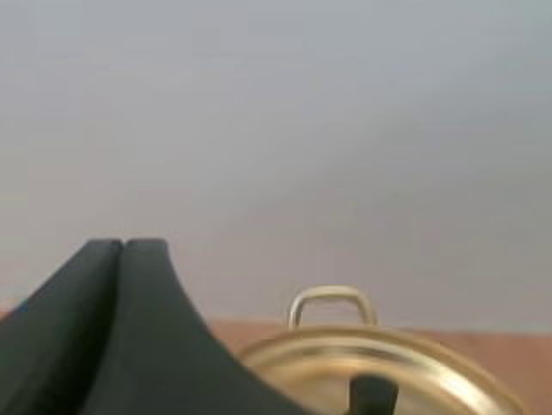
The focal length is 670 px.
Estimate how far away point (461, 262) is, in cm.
51.3
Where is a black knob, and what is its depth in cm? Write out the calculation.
Location: (374, 395)
Opposite edges: (348, 412), (392, 412)
Size in the image = 392 - 348 = 44 px
Real size: about 2.0 cm
Depth = focal length * real size / size in the image = 670 * 2.0 / 44 = 30.5 cm
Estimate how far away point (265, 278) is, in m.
0.526
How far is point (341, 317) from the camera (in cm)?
53.3
